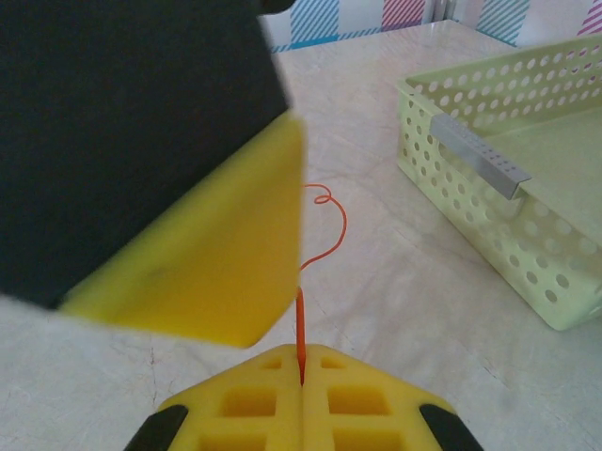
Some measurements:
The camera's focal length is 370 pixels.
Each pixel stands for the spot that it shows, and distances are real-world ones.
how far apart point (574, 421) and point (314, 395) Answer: About 200 mm
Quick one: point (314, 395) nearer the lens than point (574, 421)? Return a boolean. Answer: True
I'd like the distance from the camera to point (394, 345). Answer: About 224 mm
